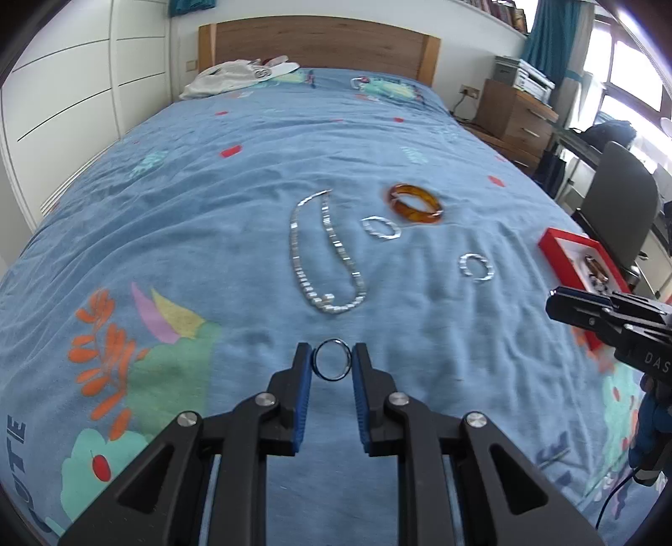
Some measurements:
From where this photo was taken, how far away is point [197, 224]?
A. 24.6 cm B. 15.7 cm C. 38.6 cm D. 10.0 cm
A. 24.6 cm

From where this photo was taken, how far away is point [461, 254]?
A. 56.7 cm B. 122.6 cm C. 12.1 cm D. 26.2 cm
D. 26.2 cm

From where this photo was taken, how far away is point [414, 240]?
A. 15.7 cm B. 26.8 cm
B. 26.8 cm

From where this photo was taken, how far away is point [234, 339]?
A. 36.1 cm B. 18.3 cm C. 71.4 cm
B. 18.3 cm

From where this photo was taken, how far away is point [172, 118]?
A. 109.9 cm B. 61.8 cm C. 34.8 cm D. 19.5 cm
B. 61.8 cm

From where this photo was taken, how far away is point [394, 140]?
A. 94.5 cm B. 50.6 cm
B. 50.6 cm

